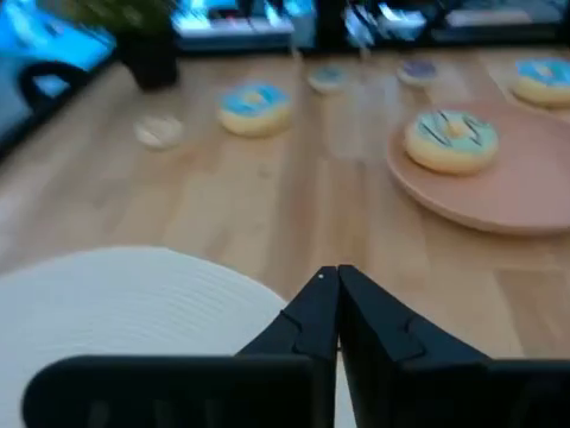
depth at the point at 396,80 (centimeters)	51.9
depth at the point at 141,144 (centimeters)	45.1
the point at 356,301-the point at 229,231 closer to camera	point at 356,301
